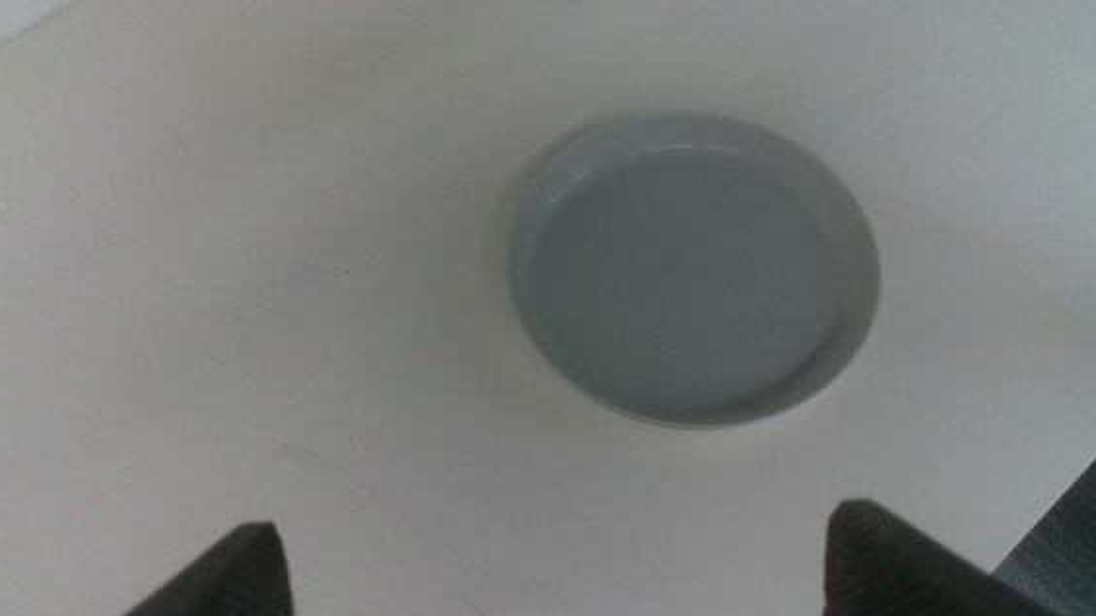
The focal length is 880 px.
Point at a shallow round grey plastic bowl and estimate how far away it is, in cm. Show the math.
Pixel: (694, 253)
Opposite edges: (510, 271), (877, 271)
Apparent size = 877 - 510 = 367 px
Actual size ~ 18.0 cm
Depth = focal length * actual size / apparent size = 880 * 18.0 / 367 = 43.2 cm
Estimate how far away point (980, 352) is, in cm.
42.6
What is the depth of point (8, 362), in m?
0.455
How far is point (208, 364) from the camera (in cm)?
44.8
